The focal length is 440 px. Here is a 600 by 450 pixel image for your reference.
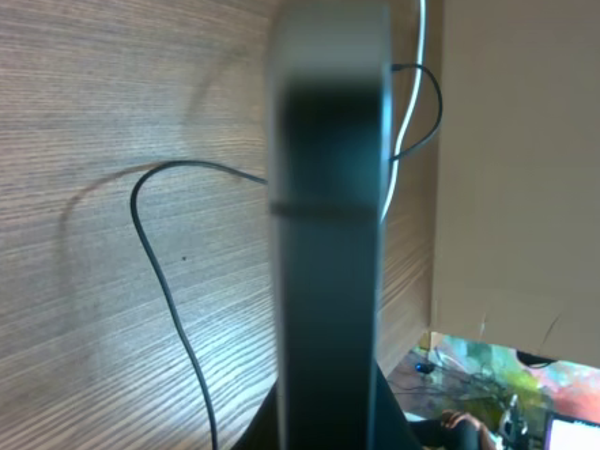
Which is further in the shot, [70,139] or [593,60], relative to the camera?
[593,60]

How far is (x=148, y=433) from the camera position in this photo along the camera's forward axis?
37.1 cm

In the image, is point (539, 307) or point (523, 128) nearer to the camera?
point (523, 128)

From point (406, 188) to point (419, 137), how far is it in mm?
94

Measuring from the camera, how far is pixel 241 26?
39.5 cm

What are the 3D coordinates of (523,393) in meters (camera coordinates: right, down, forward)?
(1.156, 0.875, 2.194)

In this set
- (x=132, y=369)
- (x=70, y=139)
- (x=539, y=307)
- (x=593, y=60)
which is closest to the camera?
(x=70, y=139)

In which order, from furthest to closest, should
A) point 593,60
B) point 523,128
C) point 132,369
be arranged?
point 523,128, point 593,60, point 132,369

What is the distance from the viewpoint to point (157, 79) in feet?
1.102

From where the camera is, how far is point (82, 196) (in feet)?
0.995

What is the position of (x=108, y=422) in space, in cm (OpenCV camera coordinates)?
(-14.2, 14.7, 34.0)

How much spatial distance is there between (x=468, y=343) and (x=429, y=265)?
170.0 cm

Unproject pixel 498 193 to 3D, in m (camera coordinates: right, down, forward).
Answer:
(0.361, -0.057, 0.771)

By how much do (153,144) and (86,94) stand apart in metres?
0.058

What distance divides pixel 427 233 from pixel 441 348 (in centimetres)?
180.9

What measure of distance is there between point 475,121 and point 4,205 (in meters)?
0.720

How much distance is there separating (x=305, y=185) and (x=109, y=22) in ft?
1.022

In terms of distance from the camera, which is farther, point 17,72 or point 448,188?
point 448,188

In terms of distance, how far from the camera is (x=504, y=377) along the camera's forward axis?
2240 mm

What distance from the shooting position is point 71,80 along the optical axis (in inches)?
11.36

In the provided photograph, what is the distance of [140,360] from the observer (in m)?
0.357

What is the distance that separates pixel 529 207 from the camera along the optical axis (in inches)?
29.27

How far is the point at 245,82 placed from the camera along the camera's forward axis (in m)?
0.408
